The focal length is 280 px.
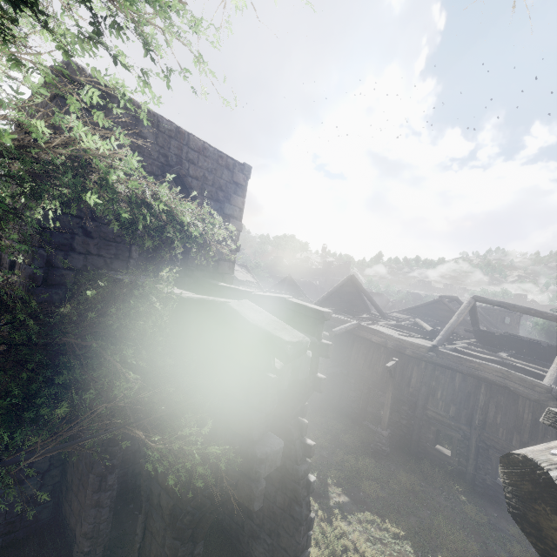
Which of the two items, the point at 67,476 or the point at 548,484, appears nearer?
the point at 548,484

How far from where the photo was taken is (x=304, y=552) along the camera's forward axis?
6.67 m

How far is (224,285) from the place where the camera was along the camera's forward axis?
866cm

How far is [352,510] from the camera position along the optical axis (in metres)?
10.2

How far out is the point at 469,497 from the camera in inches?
467

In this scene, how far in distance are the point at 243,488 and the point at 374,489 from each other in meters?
10.7

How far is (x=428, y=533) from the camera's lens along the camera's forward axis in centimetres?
968

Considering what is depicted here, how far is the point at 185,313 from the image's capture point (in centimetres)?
457

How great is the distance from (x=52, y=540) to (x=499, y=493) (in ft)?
51.9

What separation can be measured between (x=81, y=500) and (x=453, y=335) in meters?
23.8

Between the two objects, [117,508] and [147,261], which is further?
[147,261]

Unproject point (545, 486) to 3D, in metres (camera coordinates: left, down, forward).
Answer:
(-1.28, 0.99, 1.33)

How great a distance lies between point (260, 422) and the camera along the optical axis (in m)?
3.56

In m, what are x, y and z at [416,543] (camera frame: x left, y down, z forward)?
(-4.57, 8.78, 9.23)

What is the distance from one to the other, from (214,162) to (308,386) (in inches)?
302

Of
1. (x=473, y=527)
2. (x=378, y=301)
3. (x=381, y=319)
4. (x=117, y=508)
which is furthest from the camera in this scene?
(x=378, y=301)

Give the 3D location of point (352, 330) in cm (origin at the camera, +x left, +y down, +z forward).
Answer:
(-477, 336, 1808)

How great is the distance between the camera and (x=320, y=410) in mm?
17641

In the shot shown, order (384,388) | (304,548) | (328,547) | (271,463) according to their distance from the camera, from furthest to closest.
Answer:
(384,388) → (328,547) → (304,548) → (271,463)

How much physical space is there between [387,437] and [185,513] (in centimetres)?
1268

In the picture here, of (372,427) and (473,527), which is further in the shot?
(372,427)

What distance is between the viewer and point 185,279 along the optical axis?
9188 millimetres

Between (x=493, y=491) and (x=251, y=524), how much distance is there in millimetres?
11224
